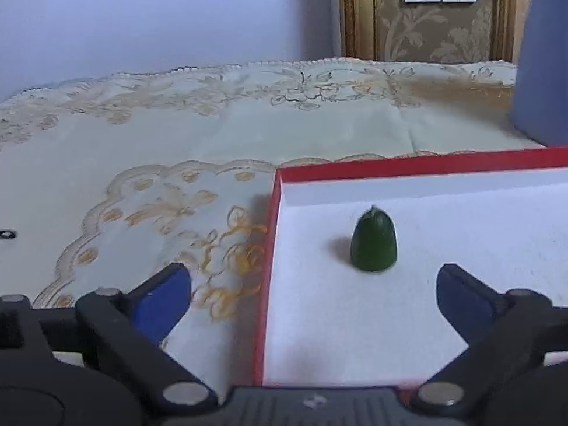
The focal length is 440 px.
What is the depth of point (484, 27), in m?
0.892
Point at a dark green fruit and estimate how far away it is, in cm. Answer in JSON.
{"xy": [373, 248], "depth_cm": 26.6}
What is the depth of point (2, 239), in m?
0.313
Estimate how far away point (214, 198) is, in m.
0.356
